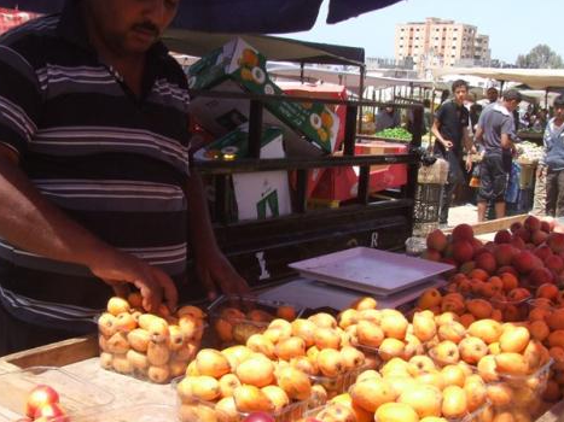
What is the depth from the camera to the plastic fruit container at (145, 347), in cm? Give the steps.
Opposite edges: (98, 344), (201, 344)
True size parallel to the image plane ≈ 31.9 cm
Size in the image = 201 - 98 = 103 px
Focal length ≈ 690 px
Depth = focal length × true size / size in the image = 690 × 31.9 / 103 = 213.7 cm
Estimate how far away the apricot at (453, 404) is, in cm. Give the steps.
Opposite edges: (454, 385), (454, 418)
True size parallel to the image plane ≈ 8.5 cm
Size in the image = 418 - 385 = 33 px
Depth = focal length × true size / size in the image = 690 × 8.5 / 33 = 177.7 cm
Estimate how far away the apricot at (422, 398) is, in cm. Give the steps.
Opposite edges: (398, 400), (442, 400)
True size parallel to the image plane ≈ 11.1 cm
Size in the image = 442 - 398 = 44 px
Depth = focal length × true size / size in the image = 690 × 11.1 / 44 = 174.1 cm
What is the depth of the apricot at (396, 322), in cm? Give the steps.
Opposite edges: (394, 310), (394, 338)
True size parallel to the image plane ≈ 9.3 cm
Size in the image = 338 - 310 = 28 px
Depth = focal length × true size / size in the image = 690 × 9.3 / 28 = 229.2 cm
